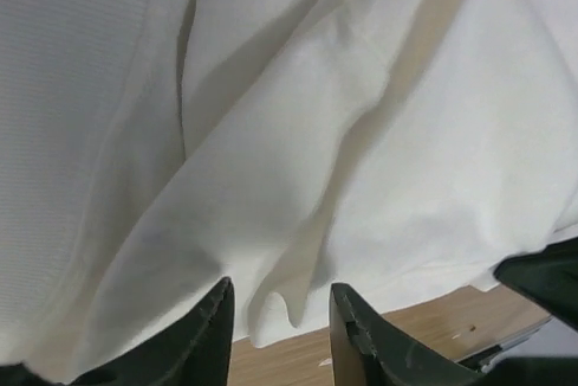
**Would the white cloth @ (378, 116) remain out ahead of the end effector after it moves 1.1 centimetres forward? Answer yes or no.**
Yes

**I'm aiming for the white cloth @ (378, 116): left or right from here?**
Right

